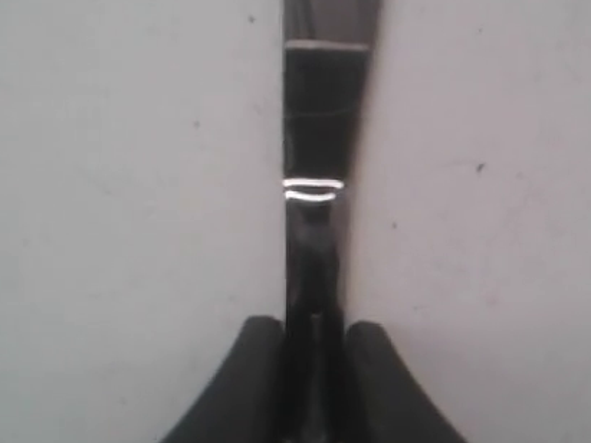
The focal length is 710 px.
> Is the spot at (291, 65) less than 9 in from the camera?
Yes
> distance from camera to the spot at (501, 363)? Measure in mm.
130 mm
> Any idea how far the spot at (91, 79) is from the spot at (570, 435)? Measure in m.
0.109 m
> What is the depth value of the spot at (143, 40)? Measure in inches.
4.9 in
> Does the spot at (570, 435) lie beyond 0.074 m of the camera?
Yes
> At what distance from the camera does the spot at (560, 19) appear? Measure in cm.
12.2 cm
